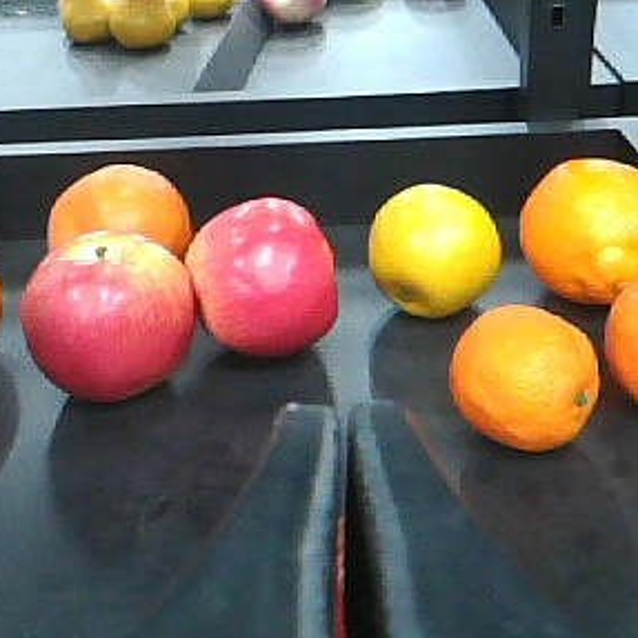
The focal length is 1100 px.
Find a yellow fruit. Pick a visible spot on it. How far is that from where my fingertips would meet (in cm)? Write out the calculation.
Where the fingertips would meet: at (340, 494), depth: about 12.0 cm
Yellow fruit: at (436, 245), depth: about 66.6 cm
Forward = object depth - fingertip depth = 66.6 - 12.0 = 54.6 cm
Right of the fingertips: about 5.9 cm
Down from the fingertips: about -1.4 cm
Straight-line distance = sqrt(forward^2 + right^2 + down^2) = sqrt(54.6^2 + 5.9^2 + (-1.4)^2) = 54.9 cm
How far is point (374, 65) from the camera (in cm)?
118.8
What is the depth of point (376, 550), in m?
0.088
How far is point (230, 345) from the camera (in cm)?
64.1
